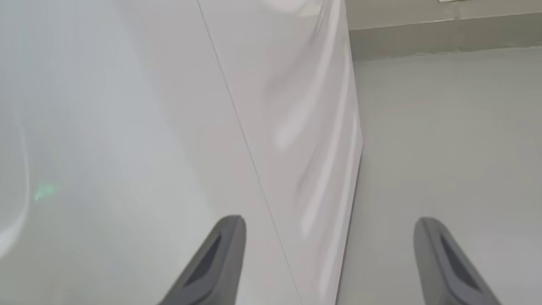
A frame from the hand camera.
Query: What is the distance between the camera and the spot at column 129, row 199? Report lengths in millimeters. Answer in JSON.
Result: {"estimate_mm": 236}
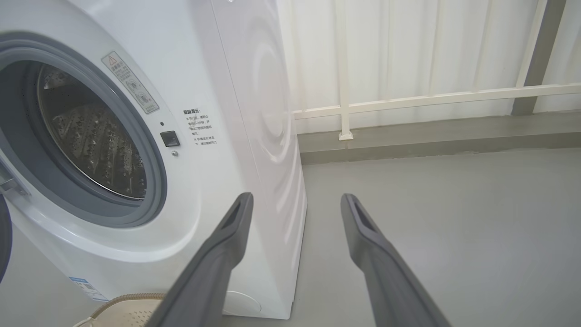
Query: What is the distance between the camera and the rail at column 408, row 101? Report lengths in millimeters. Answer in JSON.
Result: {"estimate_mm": 1045}
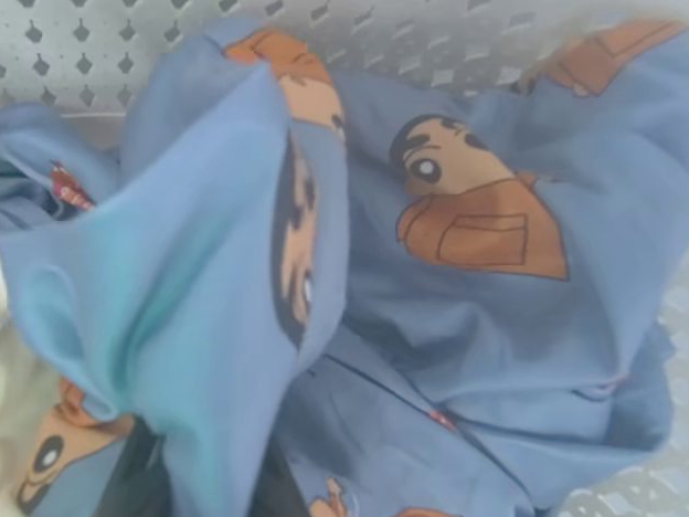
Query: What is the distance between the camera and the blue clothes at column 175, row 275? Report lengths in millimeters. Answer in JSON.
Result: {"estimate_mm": 64}
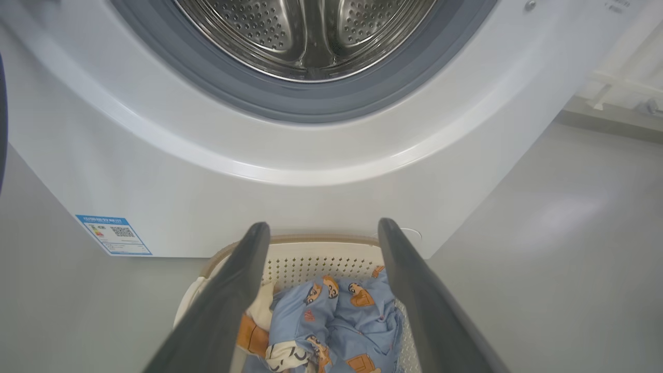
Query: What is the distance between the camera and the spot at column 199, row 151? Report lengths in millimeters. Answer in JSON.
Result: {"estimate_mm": 287}
